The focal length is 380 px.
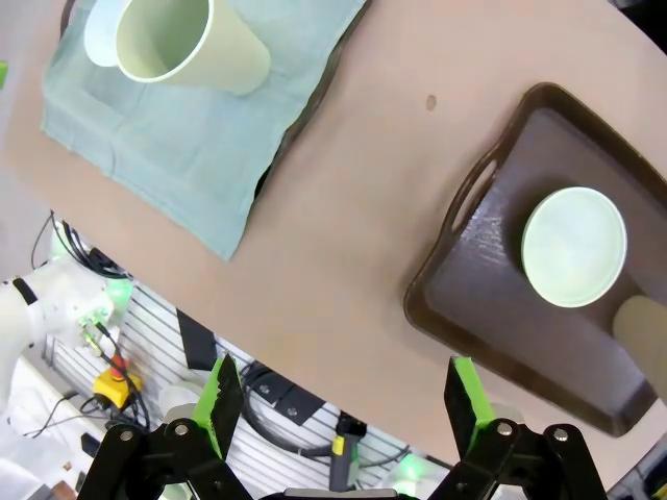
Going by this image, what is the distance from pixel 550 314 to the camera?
372 mm

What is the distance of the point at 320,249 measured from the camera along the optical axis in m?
0.401

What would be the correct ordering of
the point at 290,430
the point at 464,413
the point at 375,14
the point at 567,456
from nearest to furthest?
the point at 567,456
the point at 464,413
the point at 375,14
the point at 290,430

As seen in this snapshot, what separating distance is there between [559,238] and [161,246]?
441 millimetres

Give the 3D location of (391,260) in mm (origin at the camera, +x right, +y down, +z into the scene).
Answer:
(55, 2, 391)

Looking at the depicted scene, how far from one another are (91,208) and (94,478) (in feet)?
1.574

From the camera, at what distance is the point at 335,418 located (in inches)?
24.31

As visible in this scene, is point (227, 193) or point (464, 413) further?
point (227, 193)

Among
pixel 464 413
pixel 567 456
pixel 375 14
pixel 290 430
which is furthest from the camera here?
pixel 290 430

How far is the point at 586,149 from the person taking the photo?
1.062 ft

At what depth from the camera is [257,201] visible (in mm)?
398

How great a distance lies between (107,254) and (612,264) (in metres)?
0.599

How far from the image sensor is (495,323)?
0.386 metres

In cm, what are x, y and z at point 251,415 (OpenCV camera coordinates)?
(-16.2, 29.0, 64.9)

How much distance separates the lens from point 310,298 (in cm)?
41.7

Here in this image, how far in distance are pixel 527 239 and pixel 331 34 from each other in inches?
10.57

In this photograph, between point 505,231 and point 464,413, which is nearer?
point 464,413

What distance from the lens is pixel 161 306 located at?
2.044ft

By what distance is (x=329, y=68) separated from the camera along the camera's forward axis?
1.124 ft

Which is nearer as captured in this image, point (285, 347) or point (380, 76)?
point (380, 76)

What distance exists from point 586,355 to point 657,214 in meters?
0.189

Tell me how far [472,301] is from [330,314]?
0.156 m

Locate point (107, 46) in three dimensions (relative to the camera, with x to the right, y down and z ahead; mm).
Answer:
(-251, -232, 311)
